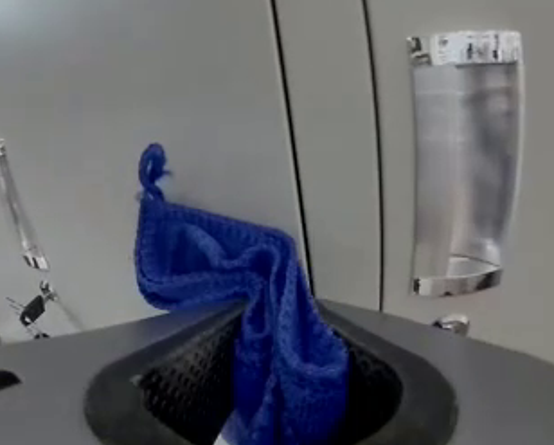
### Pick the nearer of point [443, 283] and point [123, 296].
point [443, 283]

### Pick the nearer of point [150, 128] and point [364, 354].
point [364, 354]

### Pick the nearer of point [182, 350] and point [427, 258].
point [182, 350]

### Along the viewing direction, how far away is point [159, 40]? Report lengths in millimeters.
90mm

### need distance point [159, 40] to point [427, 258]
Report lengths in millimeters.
142mm

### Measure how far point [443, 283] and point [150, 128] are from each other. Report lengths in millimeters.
145mm

